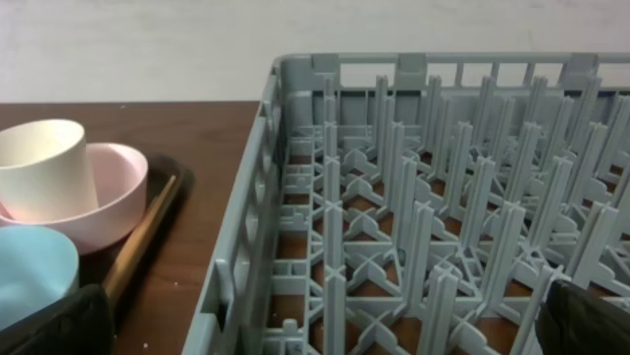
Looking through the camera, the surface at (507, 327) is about 283 mm away.
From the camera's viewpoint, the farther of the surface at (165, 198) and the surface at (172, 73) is the surface at (172, 73).
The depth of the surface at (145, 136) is 529 mm.
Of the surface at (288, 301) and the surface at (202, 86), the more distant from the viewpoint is the surface at (202, 86).
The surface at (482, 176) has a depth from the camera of 323 mm.
